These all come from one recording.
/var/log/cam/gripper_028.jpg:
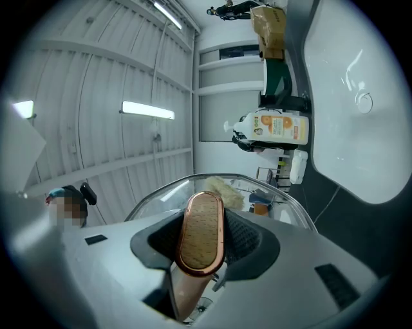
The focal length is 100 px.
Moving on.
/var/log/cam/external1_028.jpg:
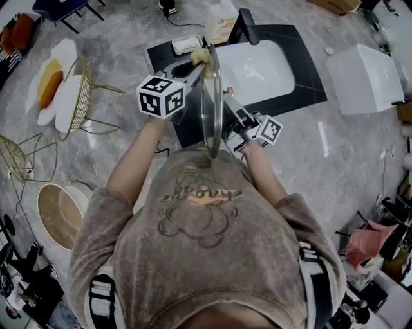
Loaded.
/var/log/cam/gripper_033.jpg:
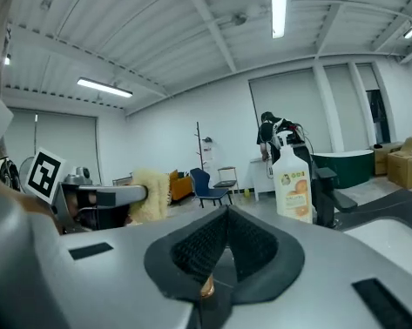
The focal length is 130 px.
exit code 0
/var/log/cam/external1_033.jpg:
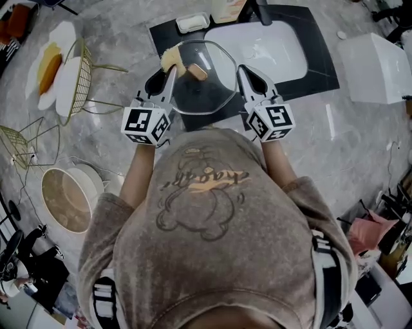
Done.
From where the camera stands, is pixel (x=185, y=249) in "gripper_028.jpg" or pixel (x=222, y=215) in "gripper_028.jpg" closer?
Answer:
pixel (x=185, y=249) in "gripper_028.jpg"
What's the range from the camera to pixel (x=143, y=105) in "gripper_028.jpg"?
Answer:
about 136.6 cm
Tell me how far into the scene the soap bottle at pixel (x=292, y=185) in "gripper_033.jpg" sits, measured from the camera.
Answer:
about 30.0 cm
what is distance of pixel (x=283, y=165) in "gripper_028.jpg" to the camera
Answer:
about 212.1 cm
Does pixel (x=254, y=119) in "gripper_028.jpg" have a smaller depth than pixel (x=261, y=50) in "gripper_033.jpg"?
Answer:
yes
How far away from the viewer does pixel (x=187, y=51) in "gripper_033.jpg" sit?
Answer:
about 192.3 cm
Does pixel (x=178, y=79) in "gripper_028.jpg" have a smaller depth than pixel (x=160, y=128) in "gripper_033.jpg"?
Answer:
yes
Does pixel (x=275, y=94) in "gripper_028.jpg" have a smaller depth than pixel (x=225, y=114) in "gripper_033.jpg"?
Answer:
yes
